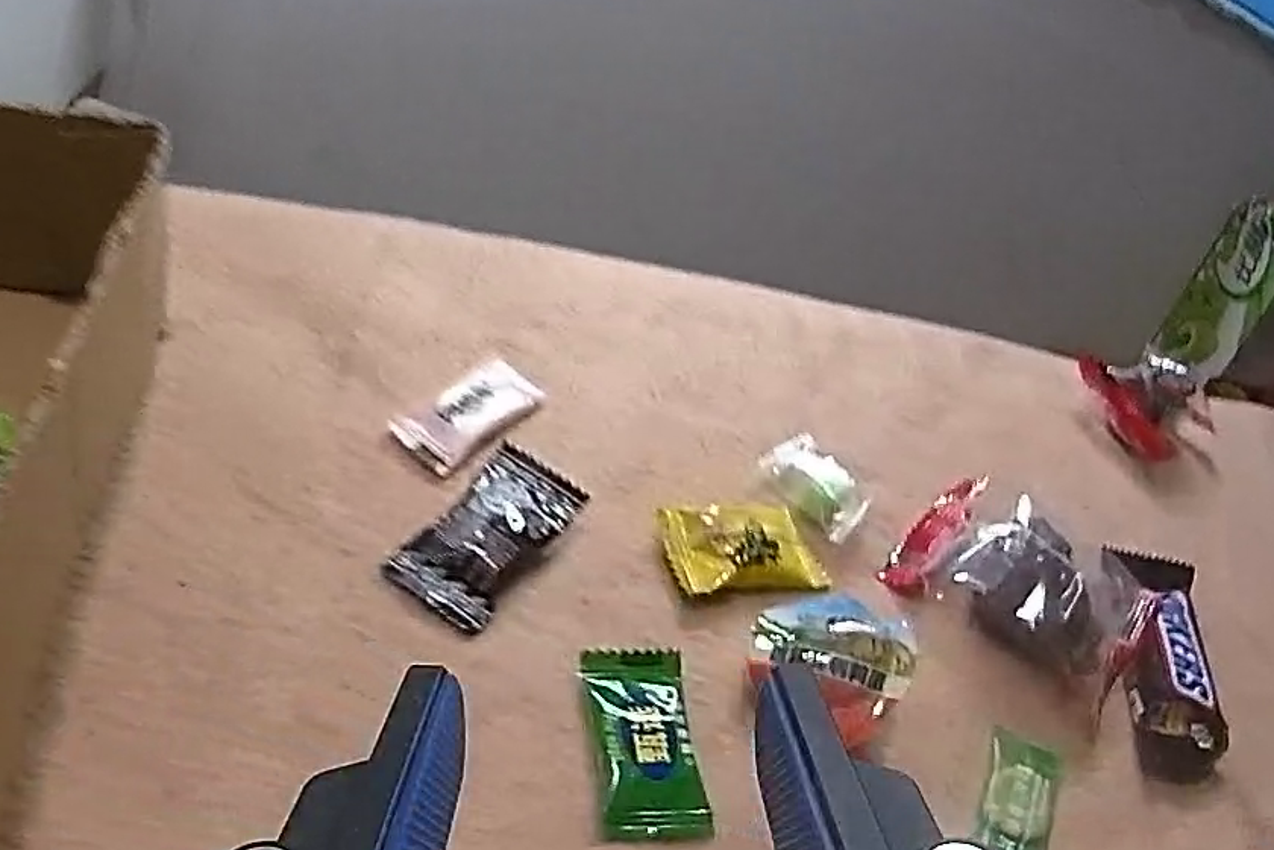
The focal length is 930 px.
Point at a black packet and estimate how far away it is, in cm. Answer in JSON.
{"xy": [486, 536], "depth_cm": 22.6}
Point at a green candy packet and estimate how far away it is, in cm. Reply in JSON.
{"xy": [648, 765], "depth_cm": 19.7}
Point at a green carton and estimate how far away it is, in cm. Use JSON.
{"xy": [1244, 278], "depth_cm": 82.1}
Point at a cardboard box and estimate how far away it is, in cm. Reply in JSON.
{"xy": [84, 415], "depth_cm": 17.6}
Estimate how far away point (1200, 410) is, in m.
0.37
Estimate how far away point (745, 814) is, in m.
0.20
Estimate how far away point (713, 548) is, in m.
0.25
